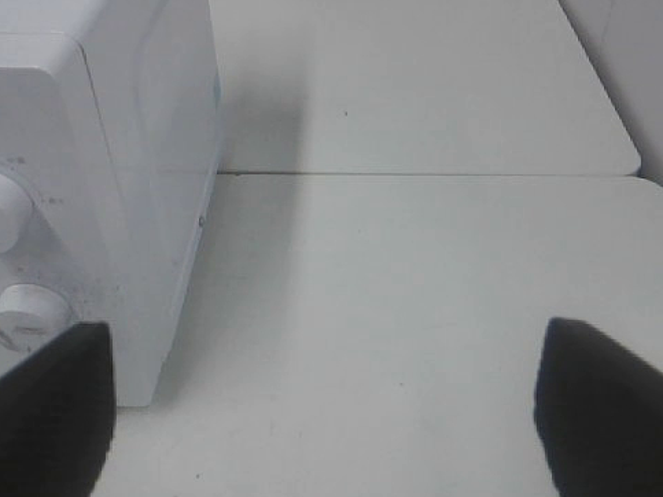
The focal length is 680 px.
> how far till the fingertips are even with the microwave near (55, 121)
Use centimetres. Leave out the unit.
18.4
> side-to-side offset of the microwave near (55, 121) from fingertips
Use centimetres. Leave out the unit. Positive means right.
-11.0
